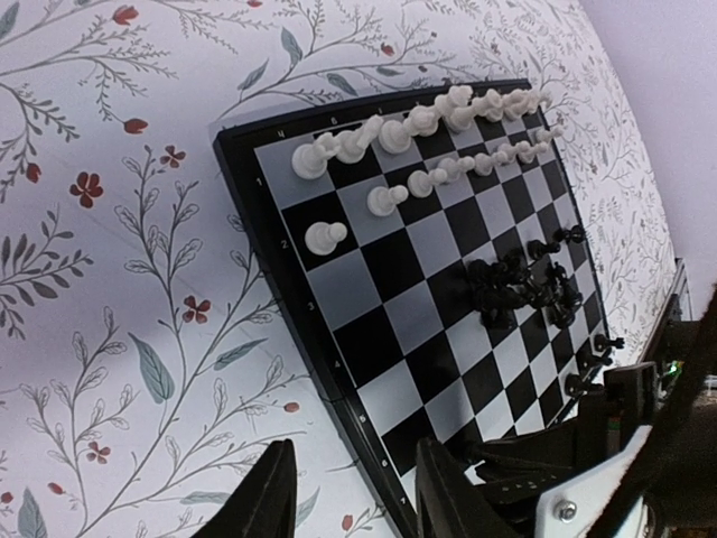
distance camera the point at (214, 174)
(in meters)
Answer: 0.178 meters.
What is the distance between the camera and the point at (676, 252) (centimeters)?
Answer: 55.4 centimeters.
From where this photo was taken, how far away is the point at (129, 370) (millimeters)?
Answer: 150 millimeters.
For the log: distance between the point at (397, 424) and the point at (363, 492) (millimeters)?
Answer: 51 millimeters.
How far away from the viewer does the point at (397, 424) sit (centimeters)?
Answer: 19.4 centimeters.
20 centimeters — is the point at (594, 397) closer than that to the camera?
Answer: Yes.
